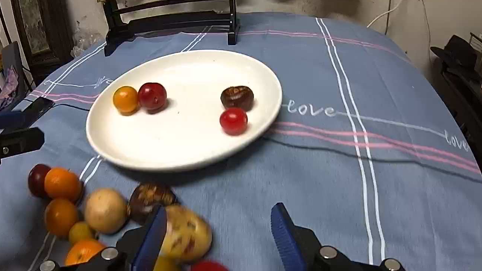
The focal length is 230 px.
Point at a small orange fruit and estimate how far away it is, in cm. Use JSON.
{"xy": [60, 212], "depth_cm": 17.4}
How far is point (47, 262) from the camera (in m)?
0.06
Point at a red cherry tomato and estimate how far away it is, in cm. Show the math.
Pixel: (151, 94)
Opposite edges: (152, 82), (152, 110)
Span in the image = 110 - 82 = 28 px
Actual span: about 3.7 cm
Distance from the camera = focal length * actual span / span in the image = 230 * 3.7 / 28 = 30.4 cm
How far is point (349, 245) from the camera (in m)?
0.16
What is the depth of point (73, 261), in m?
0.14
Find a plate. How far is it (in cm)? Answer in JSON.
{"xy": [184, 136], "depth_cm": 26.5}
